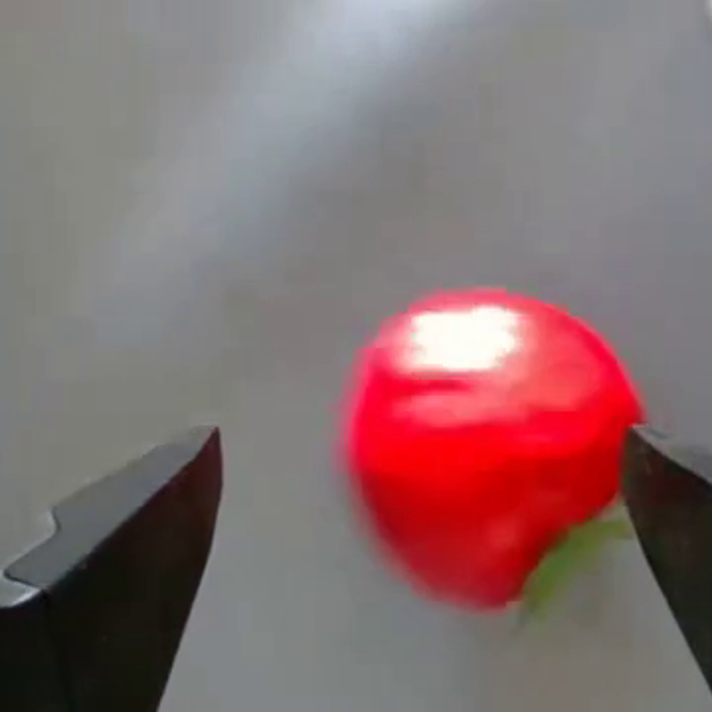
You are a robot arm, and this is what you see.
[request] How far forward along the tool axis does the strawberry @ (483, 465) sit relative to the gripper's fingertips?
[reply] 1.5 cm
